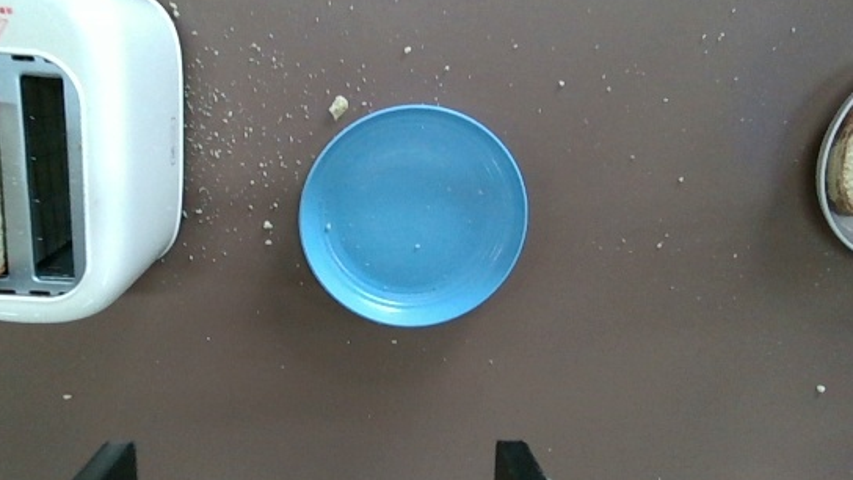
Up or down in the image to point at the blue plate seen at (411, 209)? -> Up
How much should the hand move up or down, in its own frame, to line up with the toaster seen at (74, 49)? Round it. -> 6in up
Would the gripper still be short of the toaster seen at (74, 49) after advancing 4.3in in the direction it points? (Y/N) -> Y
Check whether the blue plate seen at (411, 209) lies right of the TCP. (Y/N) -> Y
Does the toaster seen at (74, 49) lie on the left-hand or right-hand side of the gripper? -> Left
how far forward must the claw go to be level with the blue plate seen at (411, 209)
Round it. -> Approx. 15in
